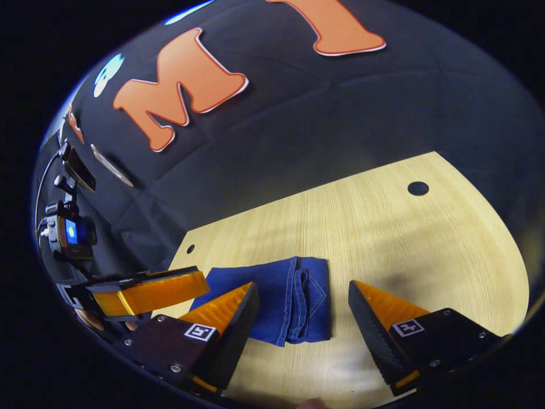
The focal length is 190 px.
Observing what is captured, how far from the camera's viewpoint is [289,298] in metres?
0.279

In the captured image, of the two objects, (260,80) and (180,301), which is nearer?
(180,301)

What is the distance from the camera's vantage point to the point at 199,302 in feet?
1.255

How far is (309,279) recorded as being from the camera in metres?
0.299

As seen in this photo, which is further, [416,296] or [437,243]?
[437,243]

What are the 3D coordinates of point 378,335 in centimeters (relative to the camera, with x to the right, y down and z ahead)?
(5.2, 7.9, 5.9)

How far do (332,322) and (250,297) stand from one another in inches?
7.29

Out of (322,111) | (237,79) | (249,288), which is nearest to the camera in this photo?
(249,288)

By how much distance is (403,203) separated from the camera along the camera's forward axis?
0.315 m

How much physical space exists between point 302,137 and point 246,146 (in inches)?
5.59

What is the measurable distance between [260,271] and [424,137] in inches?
23.39

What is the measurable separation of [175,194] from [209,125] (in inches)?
14.36

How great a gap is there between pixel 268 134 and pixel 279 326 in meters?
0.450

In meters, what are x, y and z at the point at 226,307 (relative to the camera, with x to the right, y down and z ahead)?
(-0.034, 0.078, 0.103)

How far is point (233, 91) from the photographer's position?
0.311m

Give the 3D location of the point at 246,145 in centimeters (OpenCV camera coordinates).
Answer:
(-7.0, -16.8, 43.6)

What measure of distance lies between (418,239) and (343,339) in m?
0.227

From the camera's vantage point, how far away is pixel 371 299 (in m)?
0.096

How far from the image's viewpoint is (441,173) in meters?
0.297

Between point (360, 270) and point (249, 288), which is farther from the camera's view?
point (360, 270)

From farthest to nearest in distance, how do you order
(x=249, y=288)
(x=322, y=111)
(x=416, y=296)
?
(x=322, y=111)
(x=416, y=296)
(x=249, y=288)

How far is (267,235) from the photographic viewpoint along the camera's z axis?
0.494 m

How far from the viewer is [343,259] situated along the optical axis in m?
0.302
